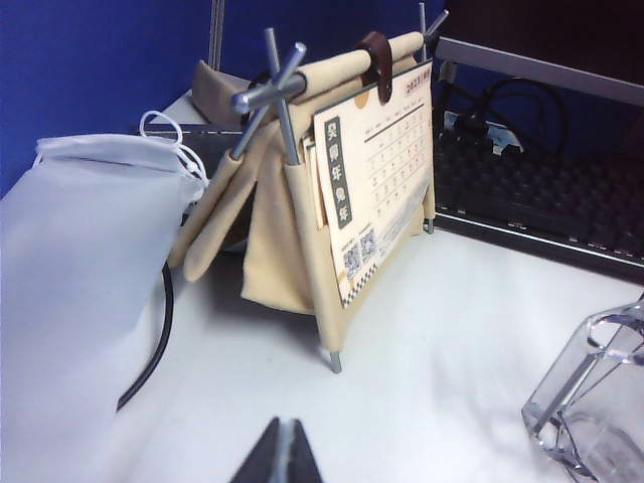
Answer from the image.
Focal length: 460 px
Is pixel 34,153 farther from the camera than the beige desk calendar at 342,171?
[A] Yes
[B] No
A

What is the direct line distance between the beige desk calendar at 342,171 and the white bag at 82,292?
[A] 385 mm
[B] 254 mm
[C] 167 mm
C

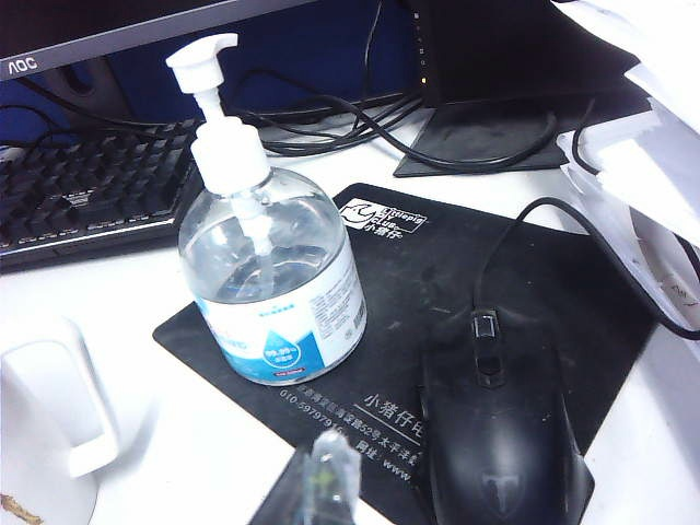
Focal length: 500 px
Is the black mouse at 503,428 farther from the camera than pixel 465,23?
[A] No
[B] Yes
A

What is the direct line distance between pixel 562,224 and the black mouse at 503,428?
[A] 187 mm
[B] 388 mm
A

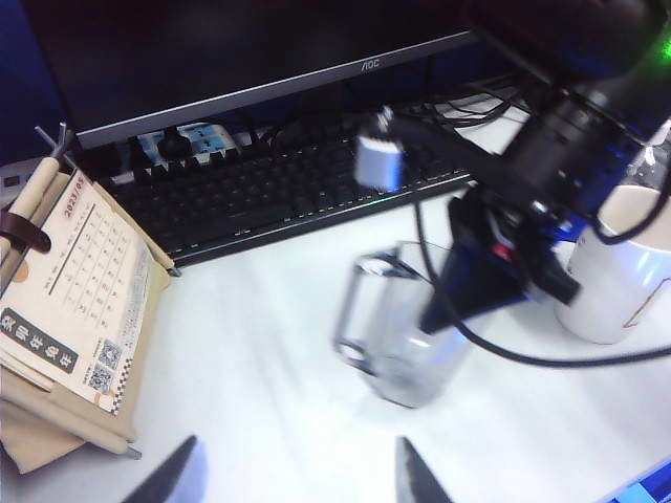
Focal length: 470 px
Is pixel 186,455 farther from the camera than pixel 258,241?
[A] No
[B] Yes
A

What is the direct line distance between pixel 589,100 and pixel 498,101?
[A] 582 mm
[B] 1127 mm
A

